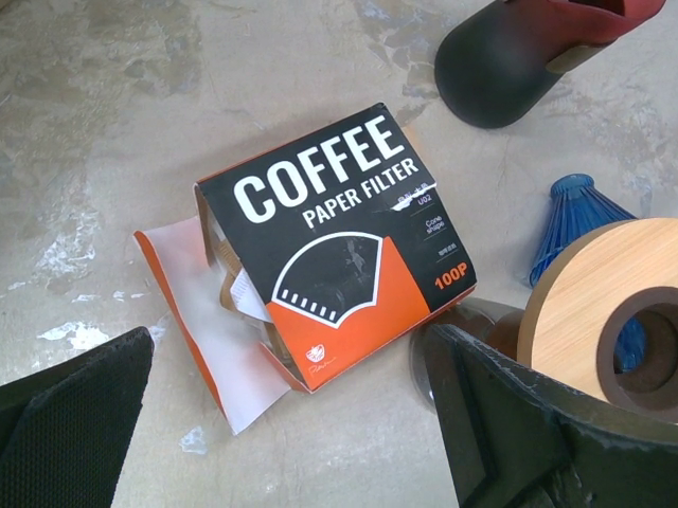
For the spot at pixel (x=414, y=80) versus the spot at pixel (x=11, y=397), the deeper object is the spot at pixel (x=414, y=80).
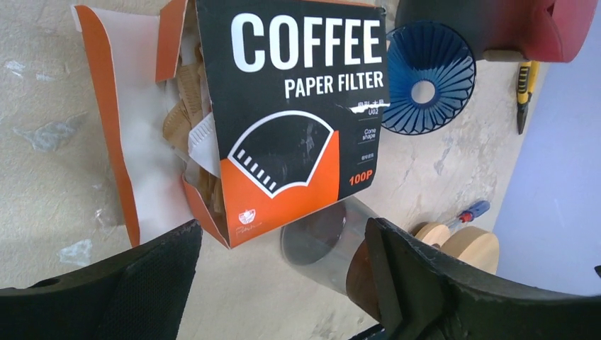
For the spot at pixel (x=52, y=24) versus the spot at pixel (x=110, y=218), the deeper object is the spot at pixel (x=110, y=218).
